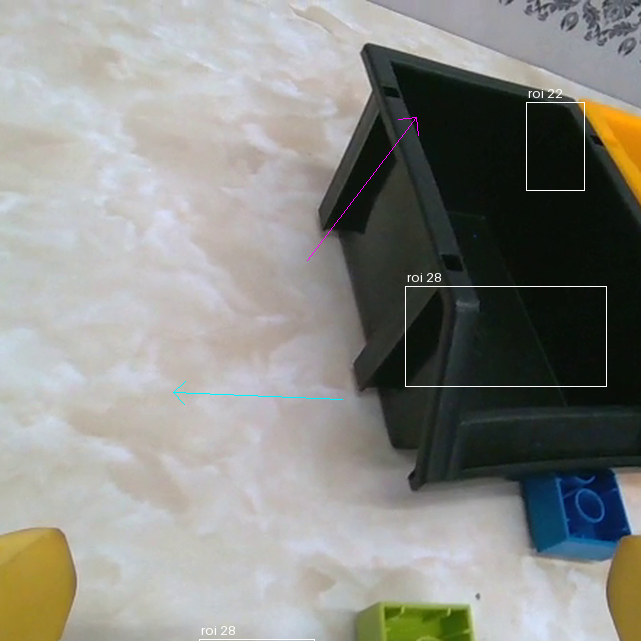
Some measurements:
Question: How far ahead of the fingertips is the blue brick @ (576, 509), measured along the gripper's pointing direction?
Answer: Approximately 10.4 cm

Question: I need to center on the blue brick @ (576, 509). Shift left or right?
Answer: Right

